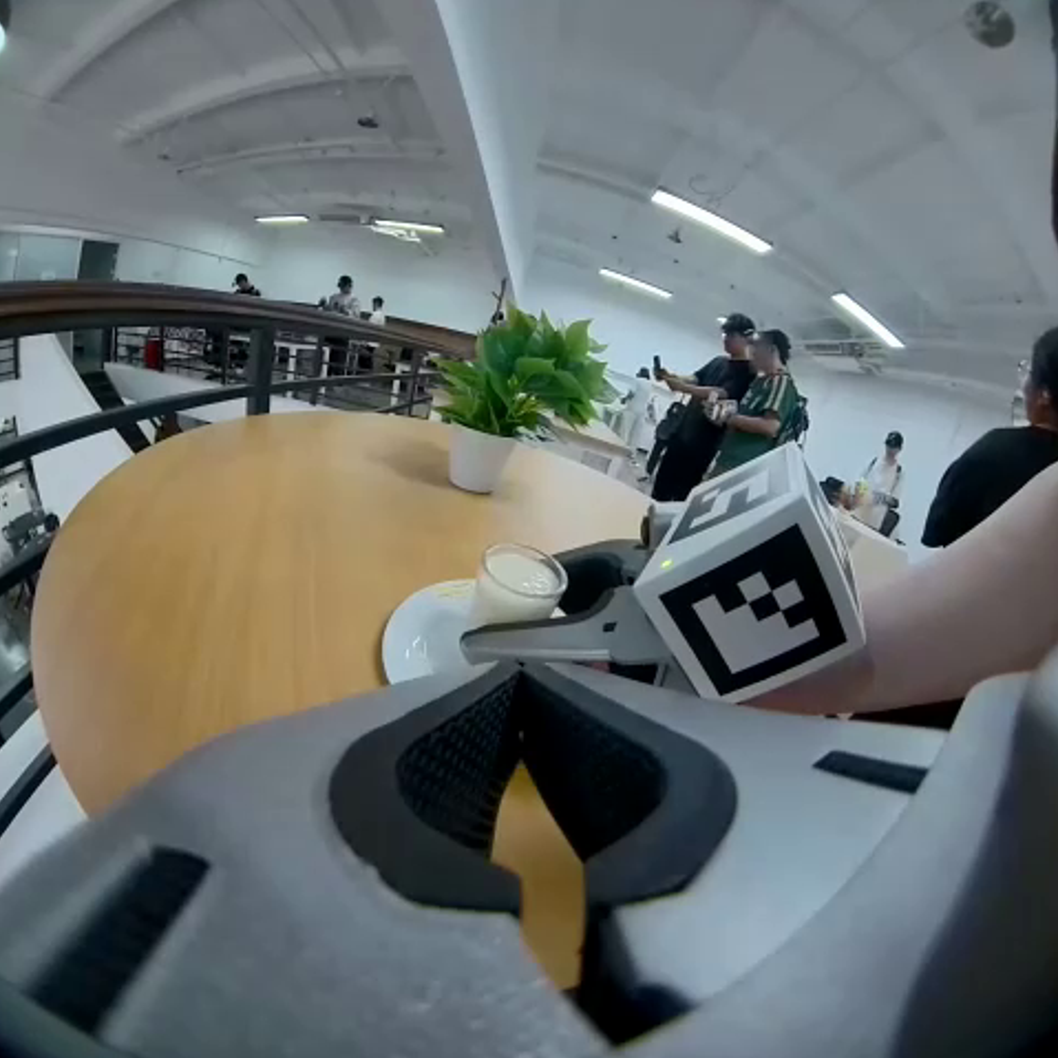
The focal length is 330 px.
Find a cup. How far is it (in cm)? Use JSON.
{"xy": [522, 584], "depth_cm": 19.5}
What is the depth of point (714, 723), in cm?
6.2
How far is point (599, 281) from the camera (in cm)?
496.0
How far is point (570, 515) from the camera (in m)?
0.537
